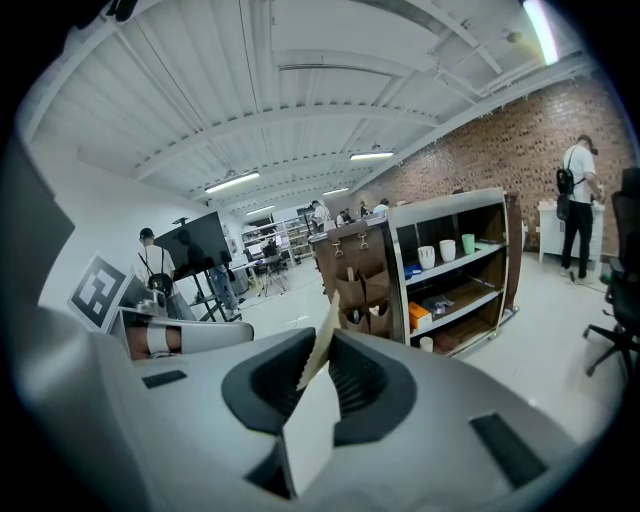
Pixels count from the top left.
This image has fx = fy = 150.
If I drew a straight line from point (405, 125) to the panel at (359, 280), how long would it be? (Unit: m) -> Around 3.59 metres
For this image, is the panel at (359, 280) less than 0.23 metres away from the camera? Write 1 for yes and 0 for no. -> 0
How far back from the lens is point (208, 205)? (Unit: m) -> Around 3.66 metres
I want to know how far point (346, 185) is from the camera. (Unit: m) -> Around 4.66 metres
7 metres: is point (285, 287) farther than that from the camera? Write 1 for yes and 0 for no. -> 0
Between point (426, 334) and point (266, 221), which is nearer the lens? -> Point (426, 334)
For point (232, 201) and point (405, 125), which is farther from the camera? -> Point (232, 201)
